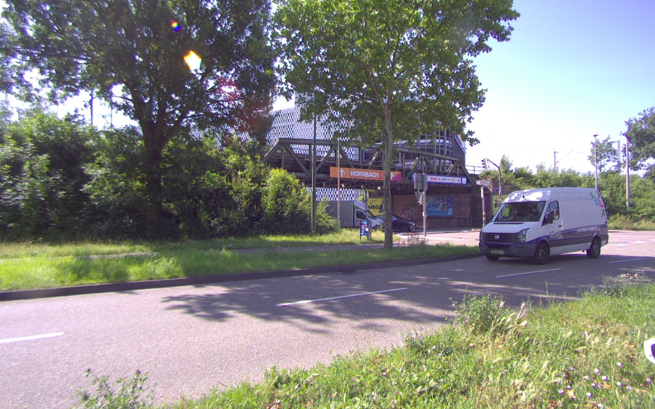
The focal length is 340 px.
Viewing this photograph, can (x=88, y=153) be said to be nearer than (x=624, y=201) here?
Yes

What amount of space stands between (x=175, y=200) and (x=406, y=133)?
15.1m

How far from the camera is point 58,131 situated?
65.7 ft

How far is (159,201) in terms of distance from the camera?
63.8 ft

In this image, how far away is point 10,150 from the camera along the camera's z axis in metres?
19.1

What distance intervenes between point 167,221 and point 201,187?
104 inches

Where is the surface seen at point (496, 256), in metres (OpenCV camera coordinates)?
(6.28, 1.88, 12.70)

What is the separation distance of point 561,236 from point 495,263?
3.25 metres

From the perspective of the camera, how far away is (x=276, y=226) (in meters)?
21.9

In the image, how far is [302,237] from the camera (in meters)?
19.7

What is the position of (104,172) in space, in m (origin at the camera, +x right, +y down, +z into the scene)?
(-11.33, -1.55, 17.48)

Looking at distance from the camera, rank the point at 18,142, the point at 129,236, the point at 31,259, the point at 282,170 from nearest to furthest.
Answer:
the point at 31,259 → the point at 129,236 → the point at 18,142 → the point at 282,170

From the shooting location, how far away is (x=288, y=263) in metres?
10.2

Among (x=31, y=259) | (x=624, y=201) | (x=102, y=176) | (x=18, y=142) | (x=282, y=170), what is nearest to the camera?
(x=31, y=259)

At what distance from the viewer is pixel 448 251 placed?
1304 centimetres

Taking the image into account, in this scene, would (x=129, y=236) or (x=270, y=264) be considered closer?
(x=270, y=264)

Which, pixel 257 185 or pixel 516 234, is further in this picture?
pixel 257 185

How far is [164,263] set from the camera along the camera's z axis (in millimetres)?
8492

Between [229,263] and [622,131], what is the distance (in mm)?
71574

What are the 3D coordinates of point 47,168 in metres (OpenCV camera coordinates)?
(-15.60, -1.95, 19.20)

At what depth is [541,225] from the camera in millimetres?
11563

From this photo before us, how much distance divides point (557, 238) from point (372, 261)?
267 inches

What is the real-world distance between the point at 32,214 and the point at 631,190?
67.0 m
